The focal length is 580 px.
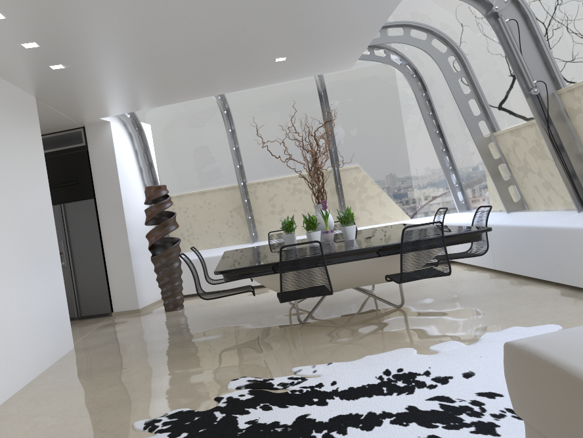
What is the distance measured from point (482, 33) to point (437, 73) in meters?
1.61

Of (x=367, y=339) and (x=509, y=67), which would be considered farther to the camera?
(x=509, y=67)

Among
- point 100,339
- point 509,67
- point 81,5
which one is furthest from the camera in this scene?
point 100,339

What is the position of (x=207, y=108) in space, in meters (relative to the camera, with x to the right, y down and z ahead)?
(-1.34, -1.75, 9.21)

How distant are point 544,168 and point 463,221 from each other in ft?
6.22

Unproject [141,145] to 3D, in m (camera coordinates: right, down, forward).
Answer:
(-2.49, -1.22, 9.59)

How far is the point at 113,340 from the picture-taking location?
672 cm

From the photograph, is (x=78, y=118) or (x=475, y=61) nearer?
(x=475, y=61)

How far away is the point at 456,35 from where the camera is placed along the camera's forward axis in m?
7.02

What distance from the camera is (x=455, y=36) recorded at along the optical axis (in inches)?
278

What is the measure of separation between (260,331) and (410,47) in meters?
4.50

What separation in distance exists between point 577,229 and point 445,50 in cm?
315

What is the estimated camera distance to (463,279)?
289 inches

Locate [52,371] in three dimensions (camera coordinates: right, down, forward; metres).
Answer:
(-2.28, 1.46, 5.52)

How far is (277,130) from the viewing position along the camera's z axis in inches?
366

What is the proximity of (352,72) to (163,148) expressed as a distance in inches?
131

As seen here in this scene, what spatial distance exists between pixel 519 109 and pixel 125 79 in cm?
442

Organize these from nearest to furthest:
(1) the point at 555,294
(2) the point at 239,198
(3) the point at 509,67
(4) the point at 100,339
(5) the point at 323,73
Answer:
(1) the point at 555,294
(3) the point at 509,67
(4) the point at 100,339
(5) the point at 323,73
(2) the point at 239,198

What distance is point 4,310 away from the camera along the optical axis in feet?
16.2

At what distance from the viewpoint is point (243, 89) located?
311 inches

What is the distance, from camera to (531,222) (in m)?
6.36

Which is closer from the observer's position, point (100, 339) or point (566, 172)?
point (566, 172)

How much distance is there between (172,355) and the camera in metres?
5.46
